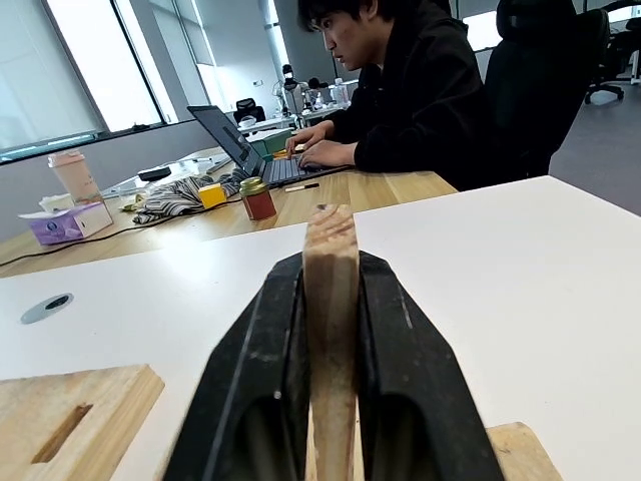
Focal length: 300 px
The estimated depth of the crossbar seen at (330,292) from the camera is 71 millimeters.
The estimated distance from the crossbar seen at (330,292) to the point at (54,388) is 252 millimeters.
From the viewpoint of this photo, the point at (100,211) is 743 millimeters away.
Comparing how far the point at (582,398) and the point at (54,388) are from the camera, the nearer is the point at (582,398).
In this image, the depth of the point at (183,217) is roughly 655 millimeters.
In the real scene, the point at (125,358) and the point at (183,217) are separated by 444 millimeters, point to point.
